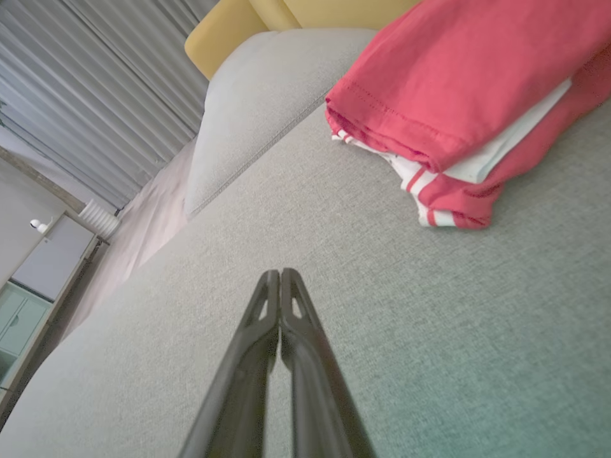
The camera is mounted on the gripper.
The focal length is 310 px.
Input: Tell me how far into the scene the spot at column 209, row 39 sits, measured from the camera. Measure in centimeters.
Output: around 245 cm
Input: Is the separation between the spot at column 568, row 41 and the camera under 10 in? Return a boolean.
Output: true
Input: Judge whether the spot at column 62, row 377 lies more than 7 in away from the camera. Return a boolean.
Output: true
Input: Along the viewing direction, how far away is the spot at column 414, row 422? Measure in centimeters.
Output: around 13 cm
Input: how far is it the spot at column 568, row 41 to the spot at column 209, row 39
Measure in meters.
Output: around 2.82 m
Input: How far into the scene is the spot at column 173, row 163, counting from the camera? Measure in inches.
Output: around 135 in
